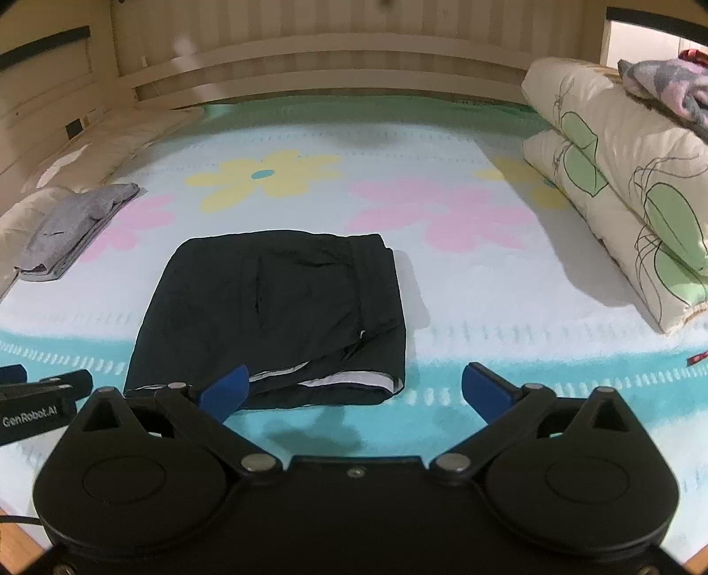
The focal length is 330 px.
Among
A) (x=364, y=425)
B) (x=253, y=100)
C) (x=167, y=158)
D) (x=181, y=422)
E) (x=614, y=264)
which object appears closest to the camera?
(x=181, y=422)

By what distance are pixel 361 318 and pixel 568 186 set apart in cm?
47.9

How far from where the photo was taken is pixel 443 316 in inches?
14.21

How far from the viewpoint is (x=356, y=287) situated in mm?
350

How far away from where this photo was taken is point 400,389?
286mm

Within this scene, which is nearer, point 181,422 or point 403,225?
point 181,422

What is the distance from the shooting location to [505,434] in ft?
0.219

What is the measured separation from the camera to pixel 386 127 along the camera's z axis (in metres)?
0.814

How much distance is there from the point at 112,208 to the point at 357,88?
883 millimetres

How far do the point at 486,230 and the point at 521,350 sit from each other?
225mm

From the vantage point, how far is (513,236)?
0.469 m

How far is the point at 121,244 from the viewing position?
47.8 centimetres

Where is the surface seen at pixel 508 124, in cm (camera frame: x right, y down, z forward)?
(48.4, -56.9, 90.9)

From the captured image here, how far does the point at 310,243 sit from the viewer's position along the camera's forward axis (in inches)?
15.15

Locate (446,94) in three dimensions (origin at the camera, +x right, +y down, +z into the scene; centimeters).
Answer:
(30.9, -73.1, 100.7)

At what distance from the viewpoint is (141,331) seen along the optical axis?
0.312m

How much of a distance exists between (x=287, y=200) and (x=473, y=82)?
88.7 centimetres

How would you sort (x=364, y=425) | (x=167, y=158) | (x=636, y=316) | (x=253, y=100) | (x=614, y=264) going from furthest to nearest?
(x=253, y=100) > (x=167, y=158) > (x=614, y=264) > (x=636, y=316) > (x=364, y=425)

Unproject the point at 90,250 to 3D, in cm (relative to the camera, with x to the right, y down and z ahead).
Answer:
(-51.6, -8.9, 47.3)

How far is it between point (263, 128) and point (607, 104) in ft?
2.811

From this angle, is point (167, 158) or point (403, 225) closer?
point (403, 225)

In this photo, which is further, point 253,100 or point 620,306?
point 253,100

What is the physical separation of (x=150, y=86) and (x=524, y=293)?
1.503 metres
